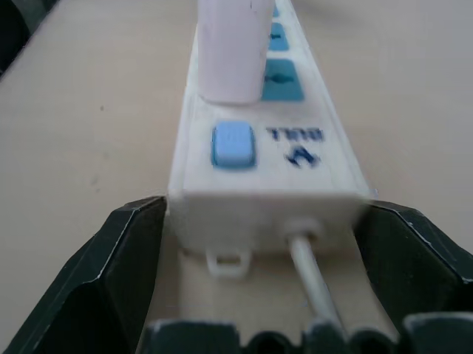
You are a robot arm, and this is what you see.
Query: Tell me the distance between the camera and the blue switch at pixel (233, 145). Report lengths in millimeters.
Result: 91 millimeters
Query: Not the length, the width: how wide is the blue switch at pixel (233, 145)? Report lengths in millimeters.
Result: 14 millimeters
